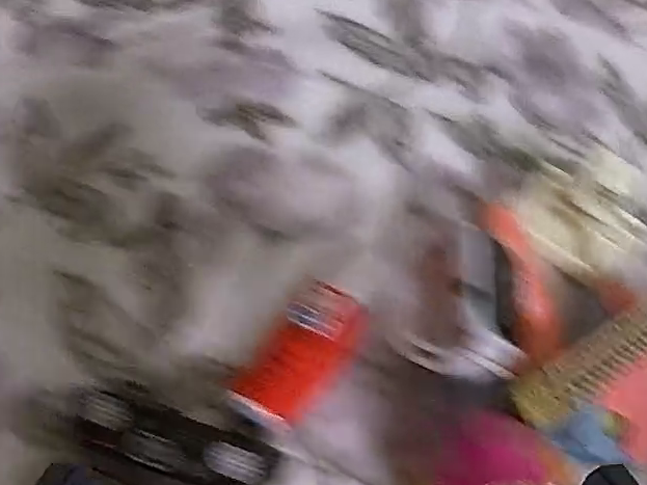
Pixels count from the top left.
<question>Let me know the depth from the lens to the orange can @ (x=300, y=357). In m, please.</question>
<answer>0.213 m</answer>
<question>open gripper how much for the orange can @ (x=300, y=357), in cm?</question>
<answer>2.8 cm</answer>
